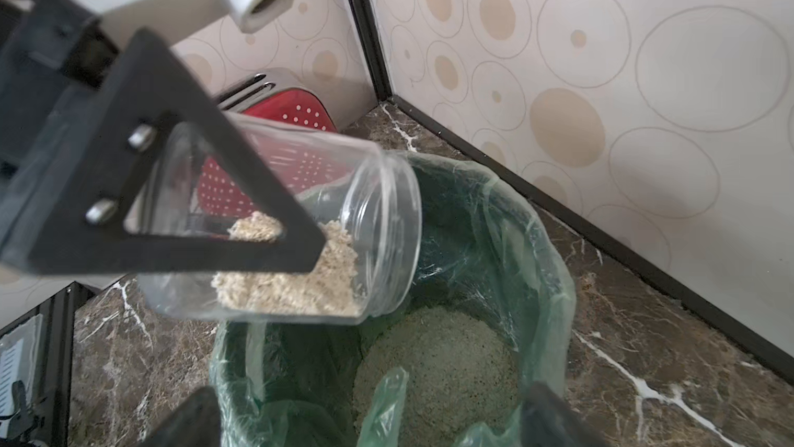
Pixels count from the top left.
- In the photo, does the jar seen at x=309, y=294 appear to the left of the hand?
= Yes
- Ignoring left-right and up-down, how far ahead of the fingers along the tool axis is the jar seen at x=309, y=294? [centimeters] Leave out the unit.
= 5
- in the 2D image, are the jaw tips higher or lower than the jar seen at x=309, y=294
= Lower
